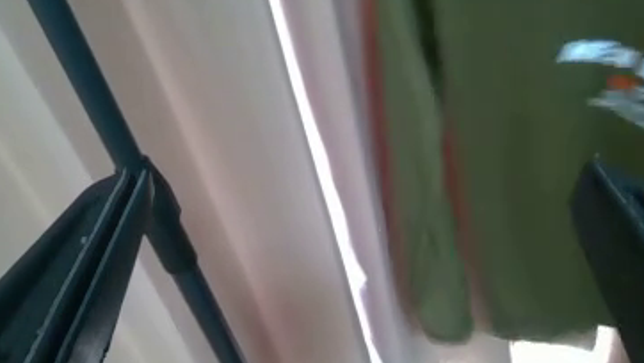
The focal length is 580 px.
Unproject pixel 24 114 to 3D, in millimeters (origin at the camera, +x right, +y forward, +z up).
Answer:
(-262, 513, 59)

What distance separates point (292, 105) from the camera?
583mm

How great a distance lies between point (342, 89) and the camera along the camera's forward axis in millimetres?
584

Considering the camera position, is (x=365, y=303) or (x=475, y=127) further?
(x=365, y=303)

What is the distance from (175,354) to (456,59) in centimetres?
49.5

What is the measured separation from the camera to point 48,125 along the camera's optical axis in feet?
1.698

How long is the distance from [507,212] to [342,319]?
27.3cm

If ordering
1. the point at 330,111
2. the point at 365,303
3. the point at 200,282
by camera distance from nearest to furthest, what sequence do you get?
the point at 200,282, the point at 330,111, the point at 365,303

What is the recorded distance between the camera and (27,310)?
0.345ft

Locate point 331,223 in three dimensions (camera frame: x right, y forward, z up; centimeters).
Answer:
(1.1, 68.5, -4.9)

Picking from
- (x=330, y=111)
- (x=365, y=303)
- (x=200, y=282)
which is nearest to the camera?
(x=200, y=282)

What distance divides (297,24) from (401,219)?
31.2cm

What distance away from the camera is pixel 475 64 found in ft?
1.816

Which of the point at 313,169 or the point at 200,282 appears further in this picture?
the point at 313,169

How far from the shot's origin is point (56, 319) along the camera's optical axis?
0.105 m

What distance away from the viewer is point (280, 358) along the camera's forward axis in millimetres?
878

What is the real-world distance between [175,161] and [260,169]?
3.61 inches

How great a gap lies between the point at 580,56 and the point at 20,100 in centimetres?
47.6

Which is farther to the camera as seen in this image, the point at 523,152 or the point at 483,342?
the point at 483,342

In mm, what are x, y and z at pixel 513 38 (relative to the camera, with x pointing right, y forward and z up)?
(167, 517, 125)

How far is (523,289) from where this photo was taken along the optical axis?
0.693 meters

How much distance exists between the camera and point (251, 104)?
0.584 m

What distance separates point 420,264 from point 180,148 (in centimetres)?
36.5
